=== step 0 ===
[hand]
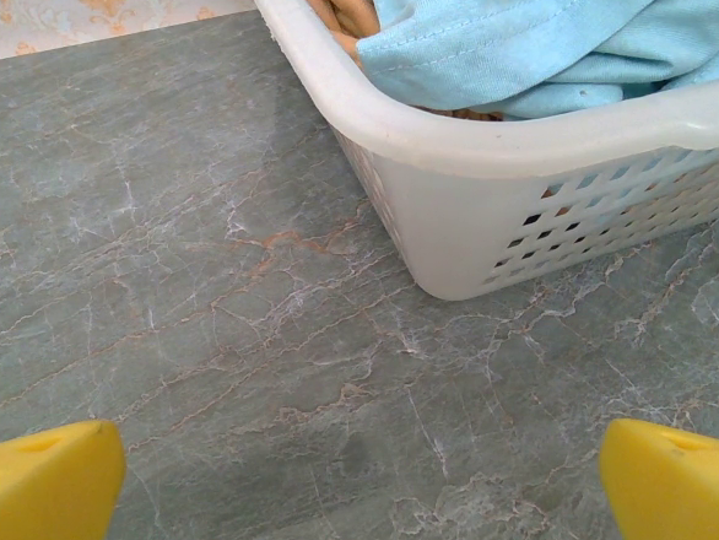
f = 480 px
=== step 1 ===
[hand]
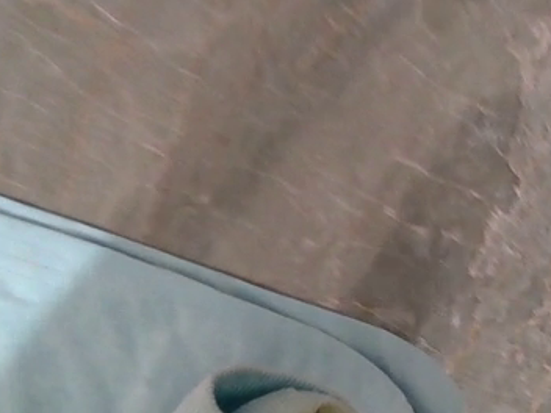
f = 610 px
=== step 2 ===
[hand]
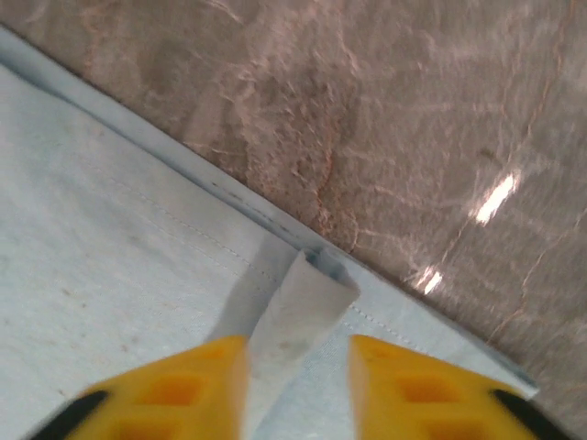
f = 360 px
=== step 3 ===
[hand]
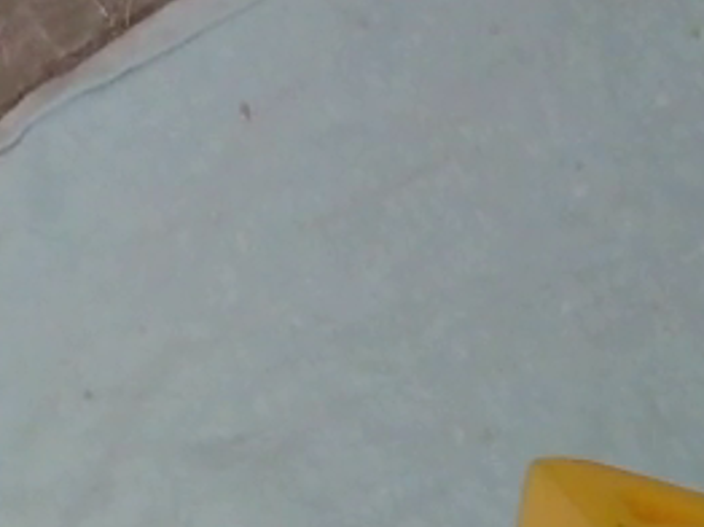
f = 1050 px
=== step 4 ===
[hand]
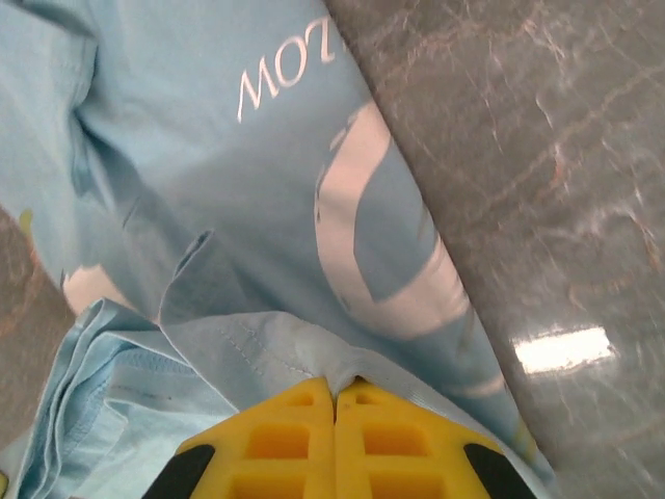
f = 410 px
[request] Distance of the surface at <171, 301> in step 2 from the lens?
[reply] about 12.9 cm
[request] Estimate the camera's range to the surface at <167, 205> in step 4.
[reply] about 19.1 cm
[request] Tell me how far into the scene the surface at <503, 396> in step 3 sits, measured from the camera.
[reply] about 21.7 cm
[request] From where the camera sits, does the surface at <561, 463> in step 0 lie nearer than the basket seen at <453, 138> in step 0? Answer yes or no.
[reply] no
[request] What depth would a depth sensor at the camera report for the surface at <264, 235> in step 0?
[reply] about 22.3 cm
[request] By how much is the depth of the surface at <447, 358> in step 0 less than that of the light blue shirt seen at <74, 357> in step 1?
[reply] 4.1 cm
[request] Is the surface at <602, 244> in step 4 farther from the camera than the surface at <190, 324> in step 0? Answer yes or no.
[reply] no
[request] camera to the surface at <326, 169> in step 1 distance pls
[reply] about 17.9 cm
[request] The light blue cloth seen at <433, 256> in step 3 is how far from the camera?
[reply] about 21.5 cm
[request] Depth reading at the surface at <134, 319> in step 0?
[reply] about 19.7 cm
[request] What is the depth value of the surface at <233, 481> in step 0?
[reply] about 15.5 cm
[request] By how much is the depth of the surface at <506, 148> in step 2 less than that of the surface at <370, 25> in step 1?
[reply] 6.0 cm
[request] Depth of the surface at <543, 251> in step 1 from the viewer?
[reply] about 16.0 cm
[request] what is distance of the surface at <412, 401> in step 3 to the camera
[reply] about 22.6 cm
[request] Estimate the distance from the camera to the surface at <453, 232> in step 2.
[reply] about 11.9 cm
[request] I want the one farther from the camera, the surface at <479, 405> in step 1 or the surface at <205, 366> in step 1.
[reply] the surface at <205, 366> in step 1
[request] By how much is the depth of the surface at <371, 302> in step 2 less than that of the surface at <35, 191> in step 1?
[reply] 9.0 cm
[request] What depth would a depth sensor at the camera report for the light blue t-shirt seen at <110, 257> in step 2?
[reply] about 12.5 cm
